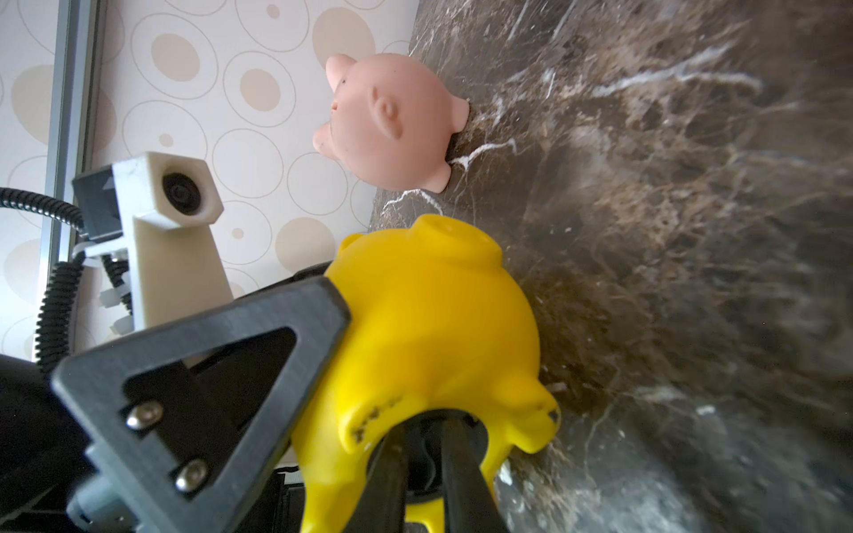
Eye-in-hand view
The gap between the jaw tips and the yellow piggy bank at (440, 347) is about 3 cm.
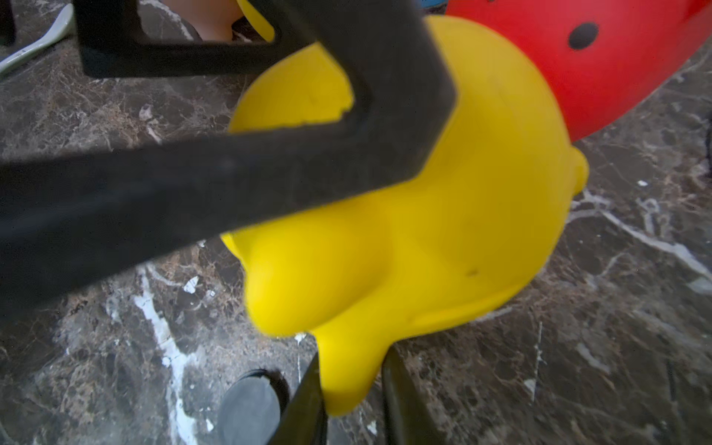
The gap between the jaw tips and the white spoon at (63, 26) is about 40 cm.
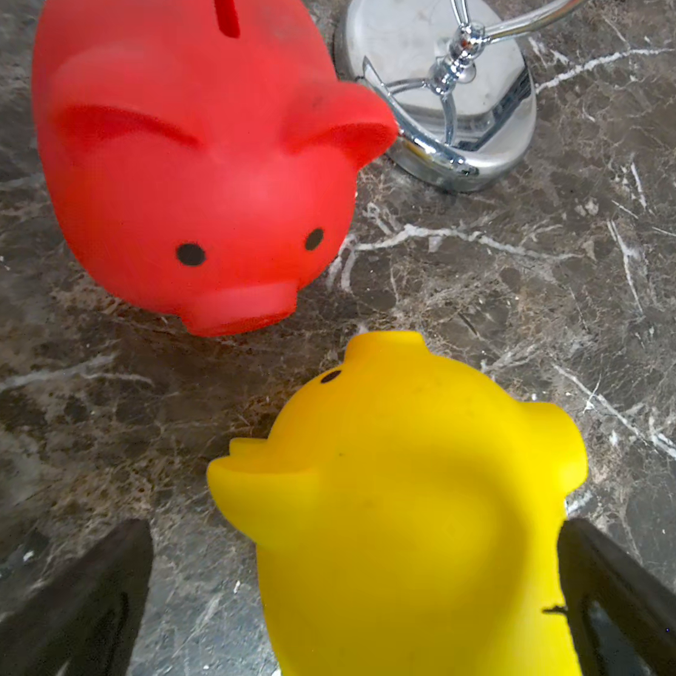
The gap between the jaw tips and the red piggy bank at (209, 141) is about 10 cm.
